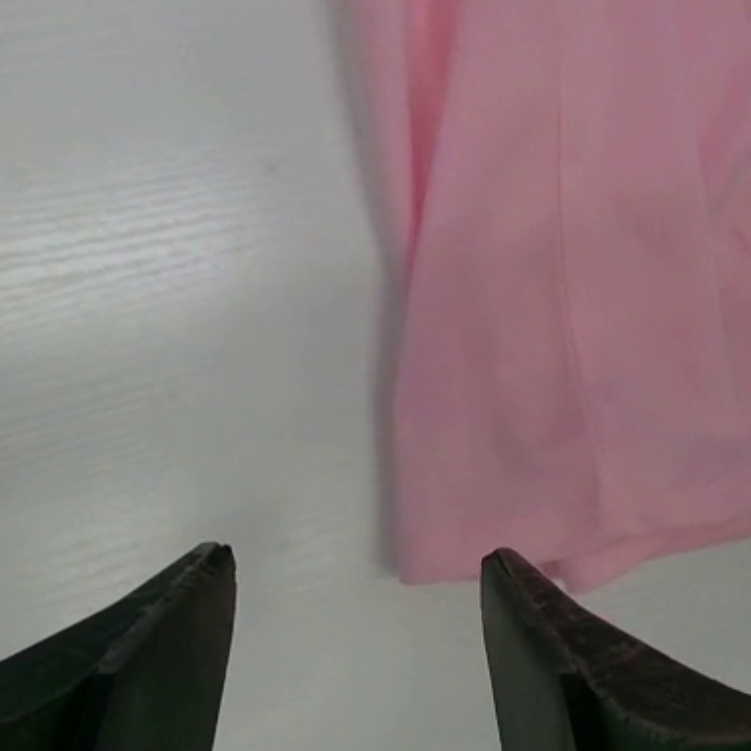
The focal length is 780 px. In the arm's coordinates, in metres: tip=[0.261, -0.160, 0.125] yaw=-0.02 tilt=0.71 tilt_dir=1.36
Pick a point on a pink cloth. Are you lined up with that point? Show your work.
Pink cloth: pixel (668, 187)
Where the gripper would land if lowered straight down: (317, 450)
Error right in the image ≈ 0.118 m
Error up in the image ≈ 0.086 m
Image right, in the arm's axes = (cos(yaw), sin(yaw)) = (cos(-0.02), sin(-0.02)) = (1.000, -0.020)
Image up, in the arm's axes = (-sin(yaw), cos(yaw)) = (0.020, 1.000)
Move = error right · image right + error up · image up = 0.118 · (1.000, -0.020) + 0.086 · (0.020, 1.000) = (0.120, 0.084) m
New position = tip + move = (0.261, -0.160) + (0.120, 0.084) = (0.381, -0.076) m
Distance to move = √(0.120² + 0.084²) = 0.146 m
Lined up (within 0.02 m)? 0.146 ≥ 0.02, so no
